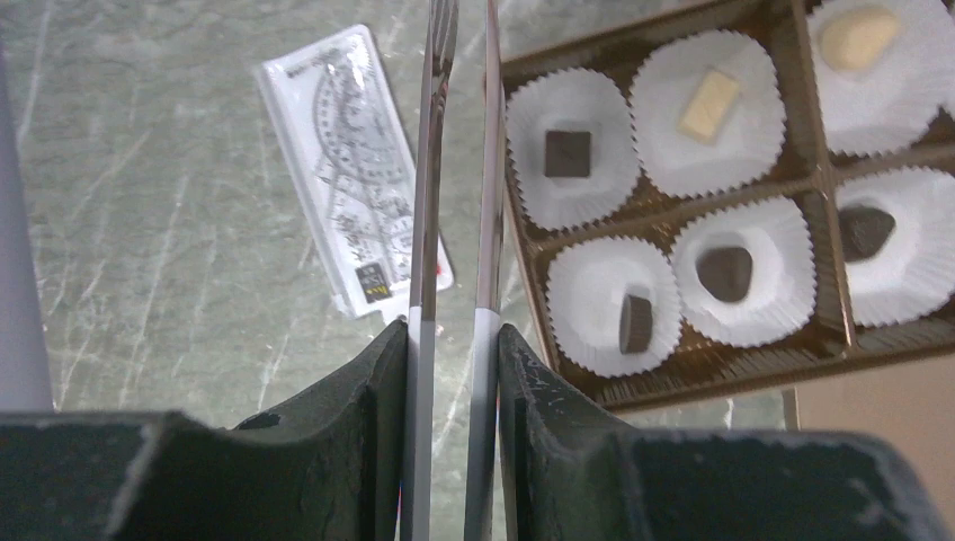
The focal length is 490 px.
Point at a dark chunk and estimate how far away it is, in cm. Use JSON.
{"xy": [565, 143], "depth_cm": 28.4}
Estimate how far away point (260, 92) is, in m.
0.320
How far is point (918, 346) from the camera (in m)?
0.248
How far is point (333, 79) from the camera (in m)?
0.309
